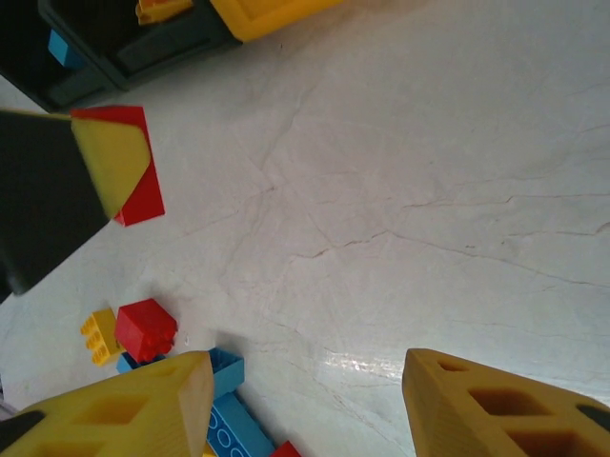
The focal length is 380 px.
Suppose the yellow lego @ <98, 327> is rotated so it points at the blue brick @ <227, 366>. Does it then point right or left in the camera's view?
right
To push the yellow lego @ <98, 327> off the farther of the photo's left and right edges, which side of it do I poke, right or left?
left
